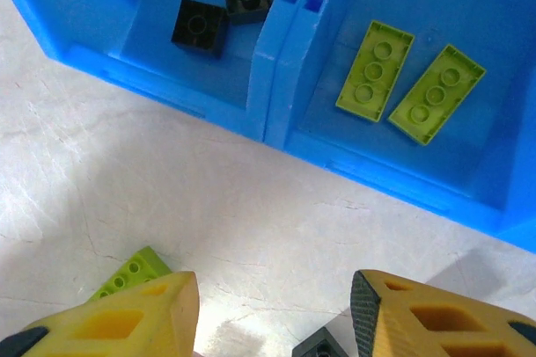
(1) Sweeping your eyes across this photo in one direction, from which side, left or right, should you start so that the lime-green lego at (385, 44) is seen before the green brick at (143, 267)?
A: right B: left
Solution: A
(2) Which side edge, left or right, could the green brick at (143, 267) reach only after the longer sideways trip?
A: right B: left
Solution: A
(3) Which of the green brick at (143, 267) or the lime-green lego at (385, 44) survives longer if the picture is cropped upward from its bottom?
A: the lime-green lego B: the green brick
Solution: A
